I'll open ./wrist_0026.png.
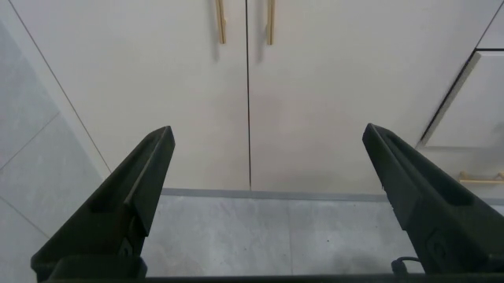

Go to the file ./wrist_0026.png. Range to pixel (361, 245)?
29 inches
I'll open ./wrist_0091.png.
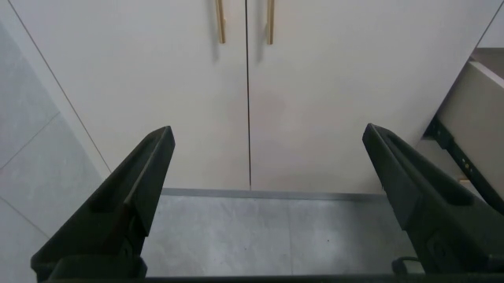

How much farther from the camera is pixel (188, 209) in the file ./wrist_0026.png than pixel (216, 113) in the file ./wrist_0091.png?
10 inches
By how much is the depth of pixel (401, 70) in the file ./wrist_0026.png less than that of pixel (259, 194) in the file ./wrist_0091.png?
14 inches
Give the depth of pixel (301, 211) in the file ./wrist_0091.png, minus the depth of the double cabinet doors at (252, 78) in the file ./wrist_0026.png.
12 inches
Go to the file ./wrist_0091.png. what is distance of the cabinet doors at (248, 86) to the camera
20 inches
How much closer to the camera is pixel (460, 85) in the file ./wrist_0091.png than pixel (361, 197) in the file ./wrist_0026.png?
13 inches
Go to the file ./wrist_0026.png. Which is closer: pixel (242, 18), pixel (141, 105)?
Pixel (242, 18)
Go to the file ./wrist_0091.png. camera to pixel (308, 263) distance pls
27 inches
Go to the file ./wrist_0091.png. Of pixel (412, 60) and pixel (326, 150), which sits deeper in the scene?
Pixel (326, 150)
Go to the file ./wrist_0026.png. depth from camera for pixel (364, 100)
21 inches
